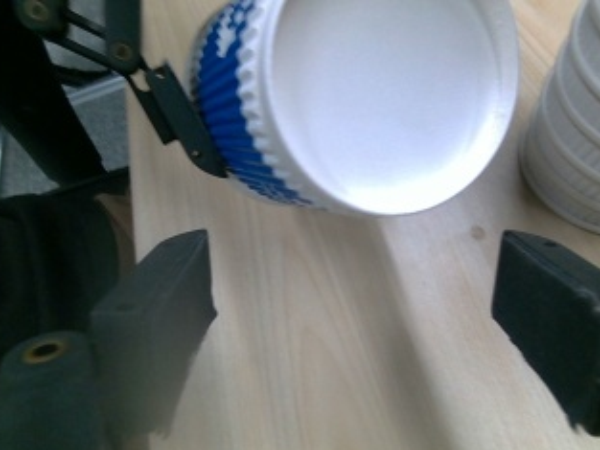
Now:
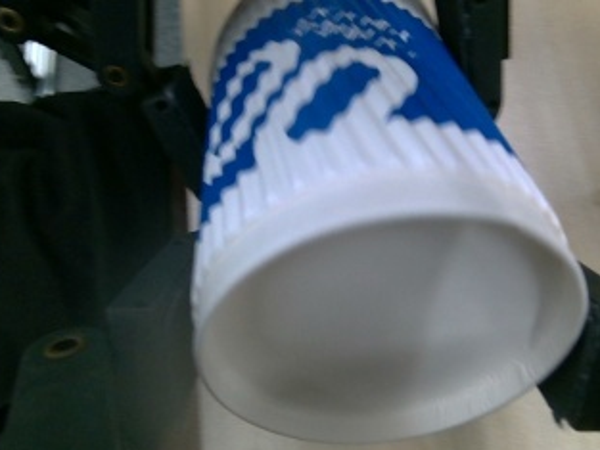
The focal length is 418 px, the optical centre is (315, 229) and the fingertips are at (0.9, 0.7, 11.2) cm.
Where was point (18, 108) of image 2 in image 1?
out of view
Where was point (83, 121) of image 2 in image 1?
[32, 220]
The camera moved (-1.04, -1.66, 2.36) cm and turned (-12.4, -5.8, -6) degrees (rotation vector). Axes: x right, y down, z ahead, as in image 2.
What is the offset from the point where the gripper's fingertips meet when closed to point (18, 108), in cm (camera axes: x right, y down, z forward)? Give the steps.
Match in image 1: out of view, so can't triangulate
Depth by eye ≈ 26.1 cm
Right of the camera ≈ -18.8 cm
Down from the camera ≈ -7.7 cm
From the fingertips = (right, down, depth) − fingertips = (-18.8, -7.7, 26.1) − (0.9, 0.7, 11.2) = (-19.7, -8.4, 14.9) cm
Is that point where the fingertips would close? no
